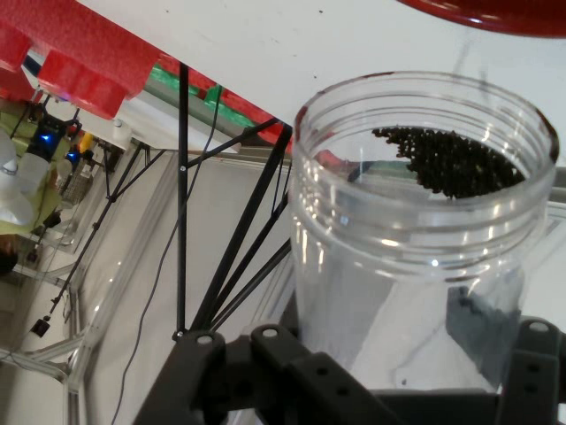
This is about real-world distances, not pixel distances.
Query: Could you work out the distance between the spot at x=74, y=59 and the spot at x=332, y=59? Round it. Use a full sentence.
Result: Measured in 3D, the distance from the spot at x=74, y=59 to the spot at x=332, y=59 is 17 in.
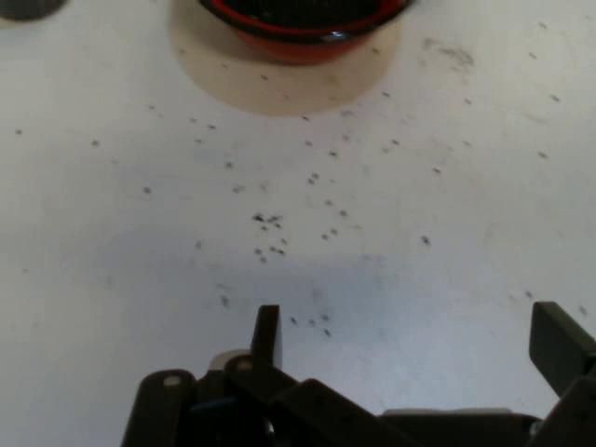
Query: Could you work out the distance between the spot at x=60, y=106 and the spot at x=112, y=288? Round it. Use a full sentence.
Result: Measured in 3D, the distance from the spot at x=60, y=106 to the spot at x=112, y=288 is 5 in.
